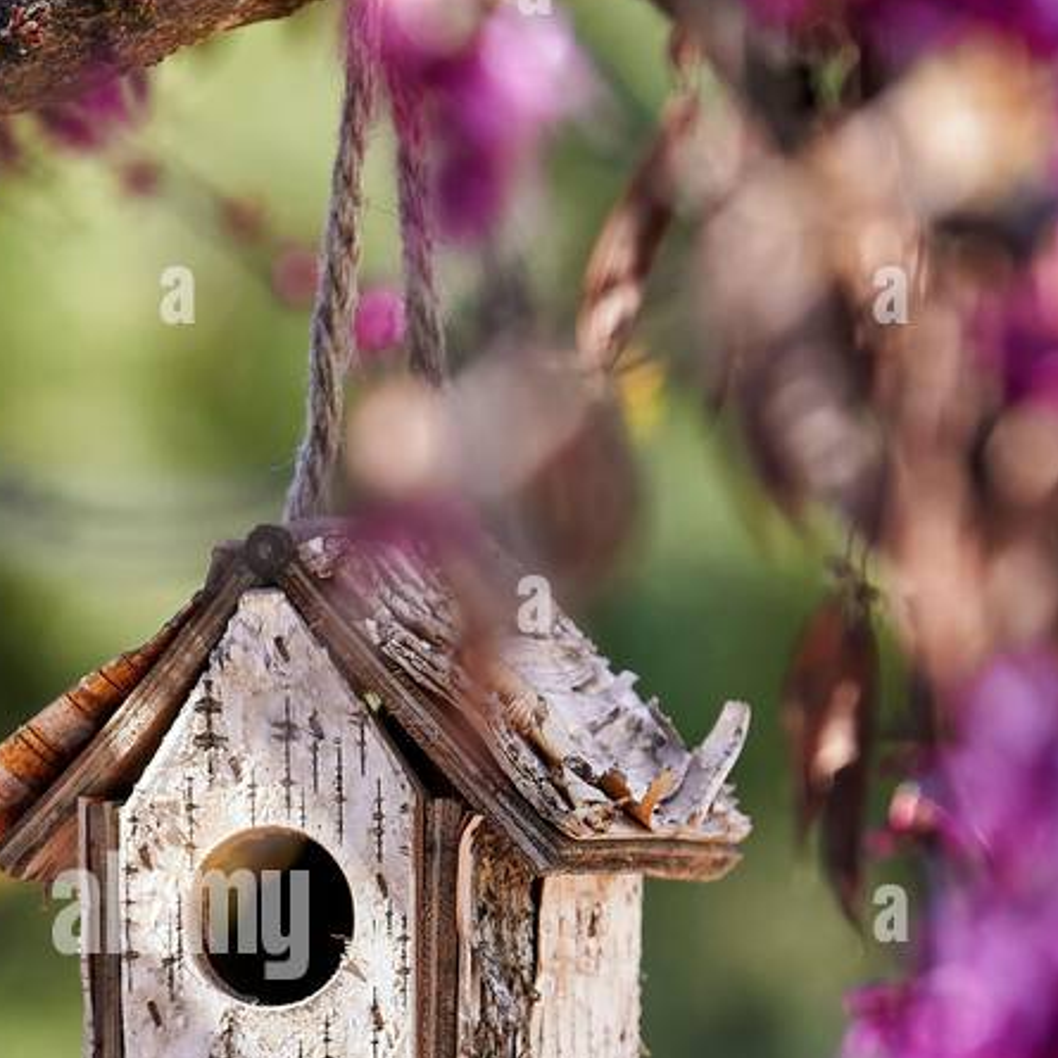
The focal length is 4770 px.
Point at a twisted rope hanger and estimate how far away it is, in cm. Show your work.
Pixel: (348, 272)
Opposite edges: (317, 512), (355, 17)
Size in the image = sqrt((355 - 317)^2 + (512 - 17)^2) = 496 px
Physical size ≈ 9.9 cm
Depth = focal length * physical size / size in the image = 4770 * 9.9 / 496 = 95.2 cm
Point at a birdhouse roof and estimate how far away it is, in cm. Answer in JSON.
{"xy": [429, 685], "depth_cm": 101.5}
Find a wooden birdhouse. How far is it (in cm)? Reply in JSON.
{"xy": [355, 945], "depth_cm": 103.2}
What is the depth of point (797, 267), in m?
0.769
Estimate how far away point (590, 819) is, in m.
1.033
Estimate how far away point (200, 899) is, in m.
1.053
